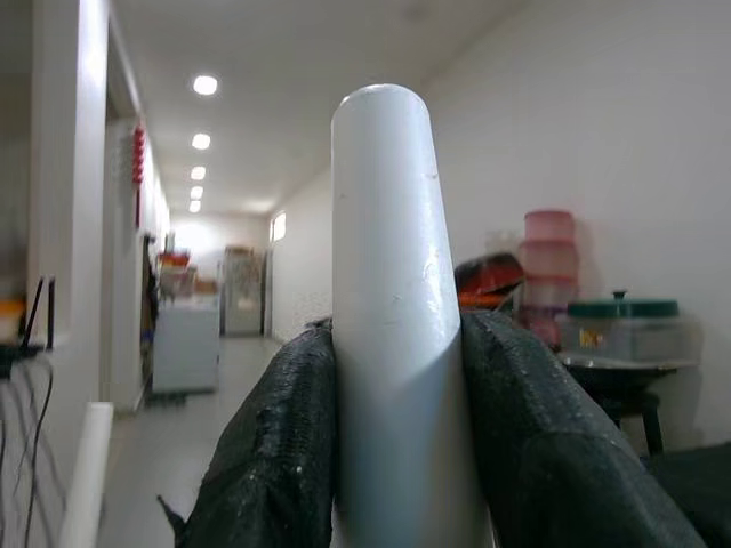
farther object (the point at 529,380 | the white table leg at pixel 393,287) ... the white table leg at pixel 393,287
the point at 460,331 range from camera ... 8.6 centimetres
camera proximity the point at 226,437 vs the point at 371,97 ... the point at 226,437
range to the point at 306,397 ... 6.7 centimetres
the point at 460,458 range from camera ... 7.8 centimetres
